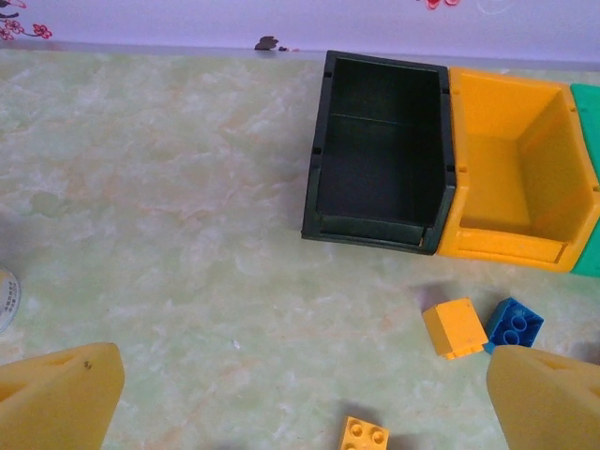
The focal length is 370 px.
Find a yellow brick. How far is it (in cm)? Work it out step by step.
Location: (453, 323)
Edge pixels: (445, 302), (465, 354)
Apparent span = √((465 − 445)² + (354 − 302)²) = 56 px
Real span ≈ 4.2 cm
Distance = focal length × real span / apparent span = 370 × 4.2 / 56 = 27.8 cm
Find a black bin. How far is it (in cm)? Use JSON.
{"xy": [382, 175], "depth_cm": 38.9}
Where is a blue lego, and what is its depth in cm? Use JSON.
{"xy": [513, 325], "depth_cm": 30.7}
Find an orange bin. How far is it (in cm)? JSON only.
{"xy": [526, 208], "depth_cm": 37.9}
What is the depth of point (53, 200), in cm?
35.8
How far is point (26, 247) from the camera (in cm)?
33.6
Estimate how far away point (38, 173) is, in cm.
37.1
